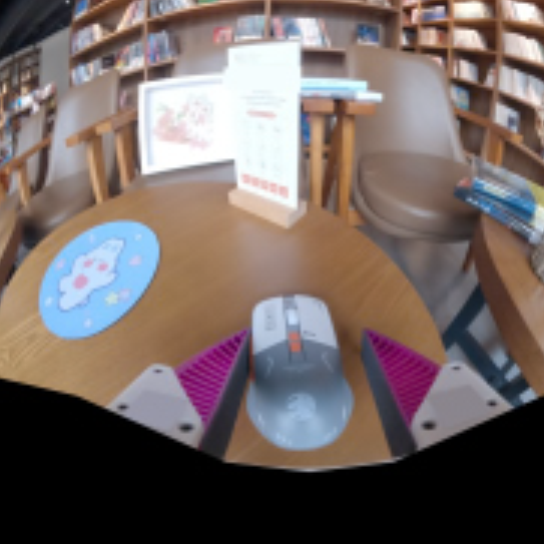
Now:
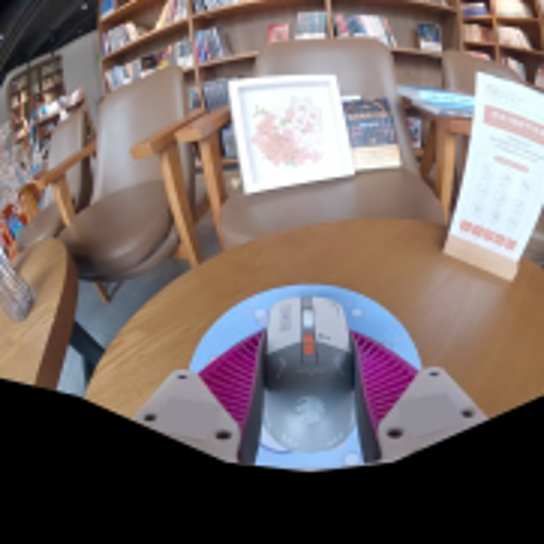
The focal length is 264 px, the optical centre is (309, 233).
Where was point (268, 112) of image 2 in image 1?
[168, 108]
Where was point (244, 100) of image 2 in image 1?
[150, 99]
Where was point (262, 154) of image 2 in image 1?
[159, 143]
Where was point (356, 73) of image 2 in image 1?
hidden
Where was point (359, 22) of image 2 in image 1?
[296, 25]
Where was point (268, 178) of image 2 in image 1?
[162, 162]
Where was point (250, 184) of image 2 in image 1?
[146, 167]
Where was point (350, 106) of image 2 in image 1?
hidden
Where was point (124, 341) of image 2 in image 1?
[30, 258]
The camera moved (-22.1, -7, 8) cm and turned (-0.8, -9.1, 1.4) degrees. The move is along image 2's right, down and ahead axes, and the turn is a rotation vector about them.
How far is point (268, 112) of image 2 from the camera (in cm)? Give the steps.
Same point in image 1: (168, 108)
Lens distortion: too large to triangulate
Estimated depth ≈ 60.7 cm
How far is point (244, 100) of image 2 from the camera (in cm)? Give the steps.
Same point in image 1: (150, 99)
Lens distortion: too large to triangulate
Estimated depth ≈ 57.8 cm
